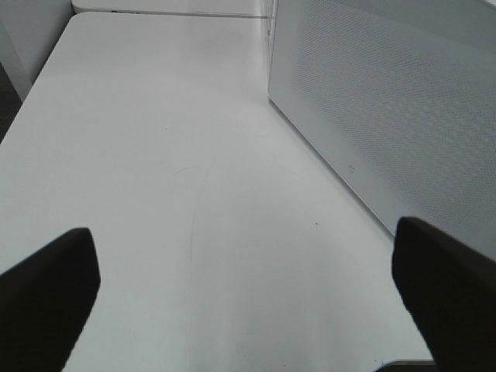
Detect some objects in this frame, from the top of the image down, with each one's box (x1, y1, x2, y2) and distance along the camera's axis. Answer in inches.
gray metal panel: [270, 0, 496, 258], 13.4 in
gray metal panel: [0, 0, 73, 82], 23.5 in

